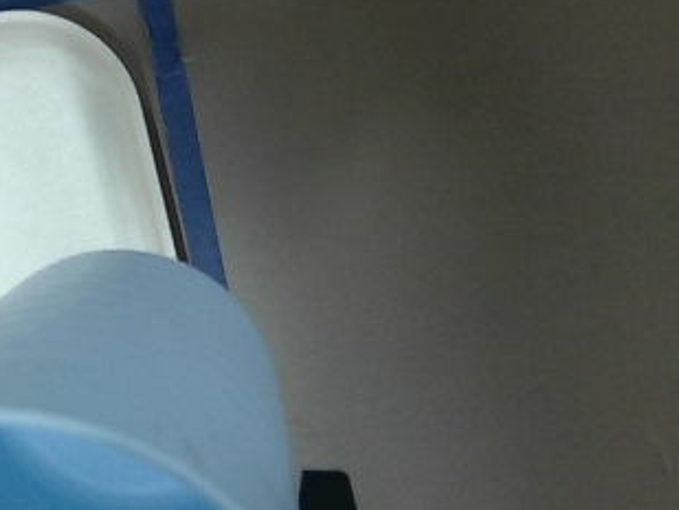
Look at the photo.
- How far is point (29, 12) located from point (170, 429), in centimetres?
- 18.5cm
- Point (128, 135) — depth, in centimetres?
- 29.2cm
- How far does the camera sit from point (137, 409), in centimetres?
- 13.1cm
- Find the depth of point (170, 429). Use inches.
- 5.1in
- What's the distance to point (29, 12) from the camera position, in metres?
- 0.277m
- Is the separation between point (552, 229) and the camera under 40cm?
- Yes
